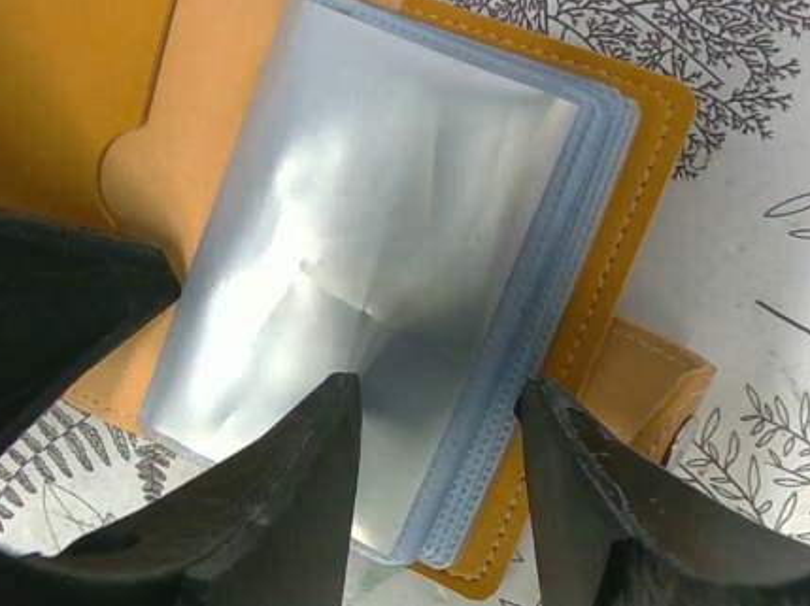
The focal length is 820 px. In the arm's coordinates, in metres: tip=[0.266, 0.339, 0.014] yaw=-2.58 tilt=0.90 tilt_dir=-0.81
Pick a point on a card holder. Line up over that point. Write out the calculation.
Card holder: at (68, 12)
Spot straight below the gripper: (442, 396)
Offset right in the image ≈ -0.070 m
Offset up in the image ≈ 0.074 m
Image right, in the arm's axes = (cos(yaw), sin(yaw)) = (cos(-2.58), sin(-2.58)) = (-0.846, -0.533)
Image up, in the arm's axes = (-sin(yaw), cos(yaw)) = (0.533, -0.846)
Move = offset right · image right + offset up · image up = -0.070 · (-0.846, -0.533) + 0.074 · (0.533, -0.846) = (0.099, -0.025) m
New position = tip + move = (0.266, 0.339) + (0.099, -0.025) = (0.365, 0.314) m
Distance to move = √(0.099² + (-0.025)²) = 0.102 m
Lined up already (within 0.02 m)? 0.102 ≥ 0.02, so no
